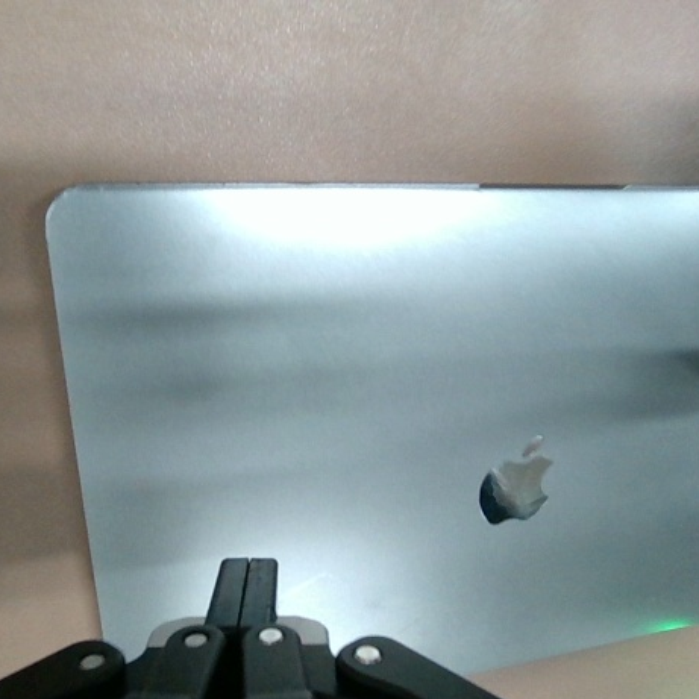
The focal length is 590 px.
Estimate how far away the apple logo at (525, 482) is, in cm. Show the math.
Physical size ≈ 3.5 cm
Edge pixels: (482, 513), (553, 463)
Size in pixels = sqrt((553 - 482)^2 + (513 - 463)^2) = 87 px
Depth = focal length * physical size / size in pixels = 590 * 3.5 / 87 = 23.7 cm
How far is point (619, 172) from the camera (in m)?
0.197
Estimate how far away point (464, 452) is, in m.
0.225
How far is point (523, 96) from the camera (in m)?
0.178
